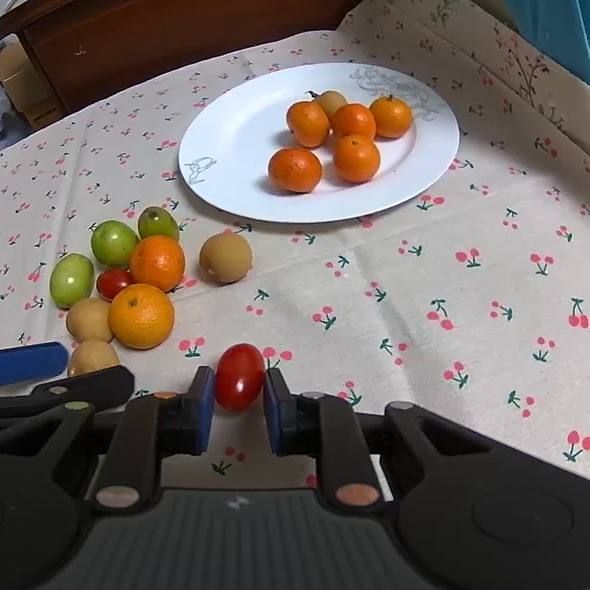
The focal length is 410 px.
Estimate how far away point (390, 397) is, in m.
0.159
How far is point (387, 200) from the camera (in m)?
0.215
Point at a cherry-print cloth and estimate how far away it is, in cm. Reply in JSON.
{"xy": [514, 302], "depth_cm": 16.5}
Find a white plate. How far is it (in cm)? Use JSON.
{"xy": [225, 151], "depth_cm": 29.1}
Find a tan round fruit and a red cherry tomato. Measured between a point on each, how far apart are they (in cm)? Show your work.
Tan round fruit: pixel (225, 255), depth ~ 20.9 cm
Red cherry tomato: pixel (240, 366), depth ~ 14.9 cm
Difference across the image ~ 4.5 cm
Depth difference = 20.9 - 14.9 = 6.0 cm
Distance = sqrt(difference across the image**2 + depth difference**2) = sqrt(4.5**2 + 6.0**2) = 7.5 cm
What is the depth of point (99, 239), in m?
0.239
